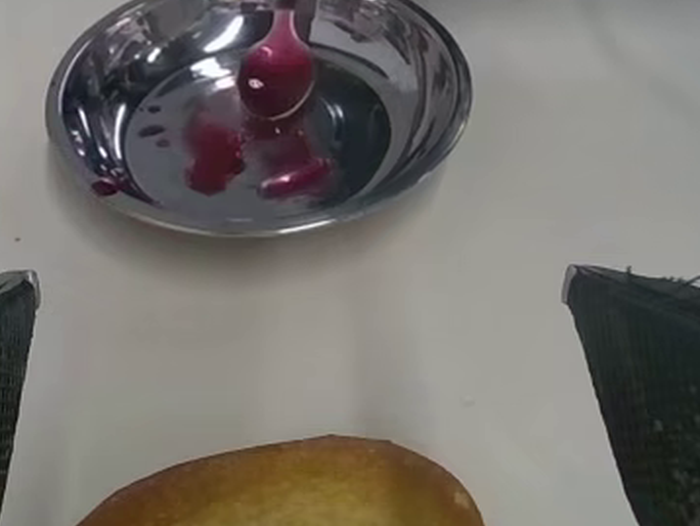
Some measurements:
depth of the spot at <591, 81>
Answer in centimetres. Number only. 29.4
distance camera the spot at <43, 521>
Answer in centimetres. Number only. 18.3
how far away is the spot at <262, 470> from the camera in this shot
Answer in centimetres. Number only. 17.2
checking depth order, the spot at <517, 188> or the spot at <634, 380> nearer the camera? spot at <634, 380>
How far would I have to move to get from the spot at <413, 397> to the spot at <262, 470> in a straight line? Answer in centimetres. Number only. 5.2
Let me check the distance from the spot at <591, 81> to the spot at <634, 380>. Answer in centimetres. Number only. 22.4
